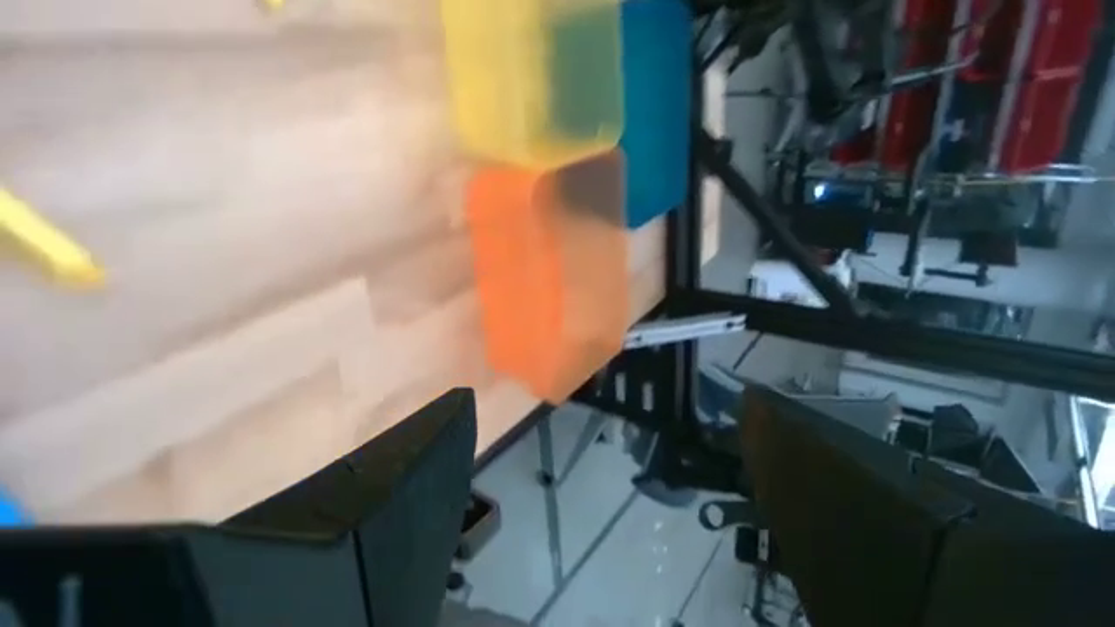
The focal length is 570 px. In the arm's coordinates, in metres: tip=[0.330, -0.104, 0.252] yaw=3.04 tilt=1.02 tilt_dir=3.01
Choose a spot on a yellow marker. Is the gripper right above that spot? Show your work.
Yellow marker: pixel (56, 251)
Where the gripper would land: (78, 253)
Offset right in the picture ~ -0.007 m
Offset up in the picture ~ 0.002 m
Picture right, in the arm's axes = (cos(yaw), sin(yaw)) = (cos(3.04), sin(3.04)) = (-0.995, 0.101)
Picture up, in the arm's axes = (-sin(yaw), cos(yaw)) = (-0.101, -0.995)
Move = offset right * picture right + offset up * picture up = -0.007 * (-0.995, 0.101) + 0.002 * (-0.101, -0.995) = (0.007, -0.003) m
Goal = tip + move = (0.330, -0.104) + (0.007, -0.003) = (0.337, -0.107) m
Distance to move = sqrt(0.007**2 + (-0.003)**2) = 0.008 m
Lined up (within 0.02 m)? 0.008 < 0.02, so yes
